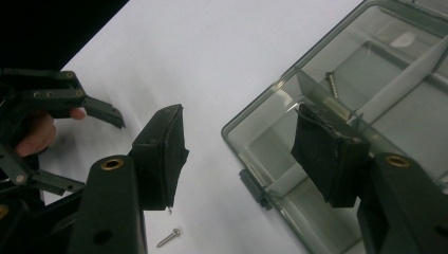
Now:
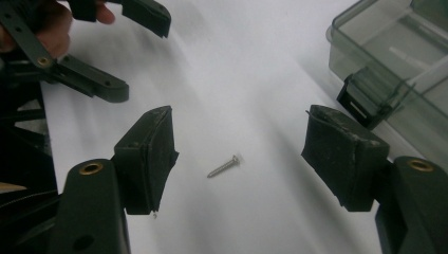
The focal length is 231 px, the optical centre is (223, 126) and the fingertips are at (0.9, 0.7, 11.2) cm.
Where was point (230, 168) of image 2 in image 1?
[173, 240]
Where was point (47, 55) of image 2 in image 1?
[23, 172]
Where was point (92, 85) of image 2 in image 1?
[59, 189]
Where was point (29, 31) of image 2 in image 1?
[8, 154]
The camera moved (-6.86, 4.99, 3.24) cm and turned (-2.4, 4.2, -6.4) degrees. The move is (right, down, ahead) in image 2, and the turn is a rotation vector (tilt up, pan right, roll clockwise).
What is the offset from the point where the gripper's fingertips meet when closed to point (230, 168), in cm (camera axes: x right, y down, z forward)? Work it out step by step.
Same point in image 1: (173, 240)
Lens distortion: small
With the camera's turn undone = (173, 240) rotated by (2.4, -4.2, 6.4) degrees = (144, 223)
Shift in x = 144 - 230 = -86 px
Pixels from centre = 144 - 223 = -79 px
Depth = (focal length * move right - pixels from centre * move ahead) / shift = (231 * (-6.86) - (-79) * 3.24) / (-86) = (-1584.66 - (-255.96)) / (-86) = -1328.7 / (-86) = 15.5 cm
Right of the camera = (x - centre x) * depth / focal length = (230 - 223) * 15.5 / 231 = 0.5 cm
Down from the camera = (y - centre y) * depth / focal length = (168 - 126) * 15.5 / 231 = 2.8 cm
From the fingertips = (right, down, depth) - fingertips = (0.5, 2.8, 15.5) - (0.9, 0.7, 11.2) = (-0.4, 2.1, 4.3) cm
Between the fingers? no
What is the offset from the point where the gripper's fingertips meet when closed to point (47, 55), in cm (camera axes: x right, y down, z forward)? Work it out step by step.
Same point in image 1: (23, 172)
Lens distortion: small
With the camera's turn undone = (23, 172) rotated by (2.4, -4.2, 6.4) degrees = (-11, 140)
Shift in y = 140 - 55 = 85 px
Pixels from centre = 140 - 126 = 14 px
Depth = (focal length * move down - pixels from centre * move ahead) / shift = (231 * 4.99 - 14 * 3.24) / 85 = (1152.69 - 45.36) / 85 = 1107.33 / 85 = 13.0 cm
Right of the camera ~ -10.1 cm
Down from the camera ~ -4.0 cm
From the fingertips = (right, down, depth) - fingertips = (-10.1, -4.0, 13.0) - (0.9, 0.7, 11.2) = (-11.0, -4.7, 1.8) cm
Between the fingers? no
